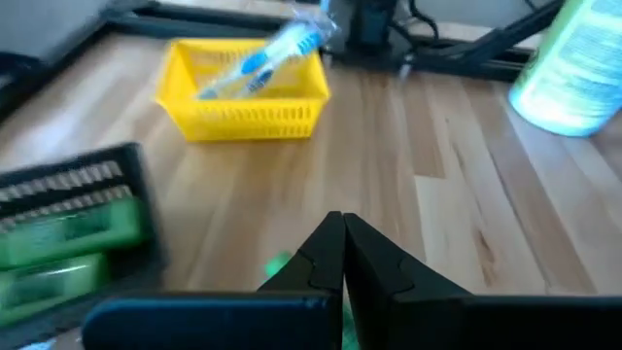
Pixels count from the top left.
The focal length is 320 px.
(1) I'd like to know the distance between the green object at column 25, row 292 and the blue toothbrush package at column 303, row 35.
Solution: ~0.319 metres.
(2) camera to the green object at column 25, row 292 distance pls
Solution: ~0.189 metres.
